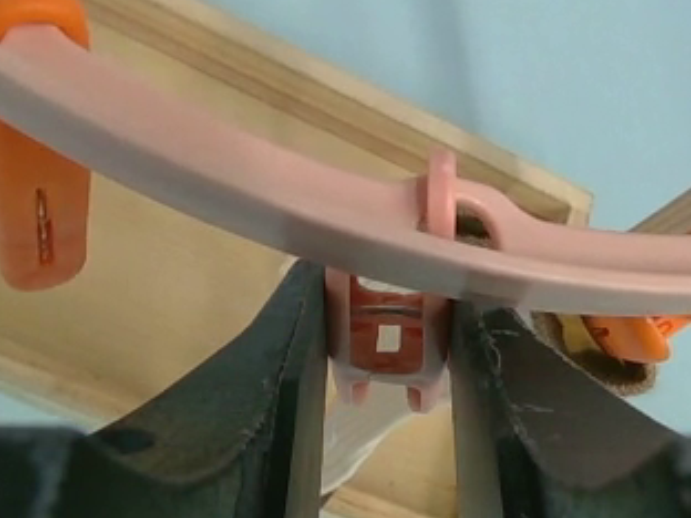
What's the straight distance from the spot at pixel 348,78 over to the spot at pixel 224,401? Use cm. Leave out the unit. 45.5
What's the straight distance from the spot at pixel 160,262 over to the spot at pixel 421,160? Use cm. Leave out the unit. 17.4
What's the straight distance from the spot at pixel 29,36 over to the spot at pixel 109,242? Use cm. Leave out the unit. 40.8
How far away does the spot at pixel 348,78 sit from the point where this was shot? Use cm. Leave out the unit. 52.7
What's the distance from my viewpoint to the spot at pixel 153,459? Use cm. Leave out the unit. 7.1
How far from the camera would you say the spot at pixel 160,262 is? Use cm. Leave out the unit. 49.8
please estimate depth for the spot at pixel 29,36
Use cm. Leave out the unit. 9.6
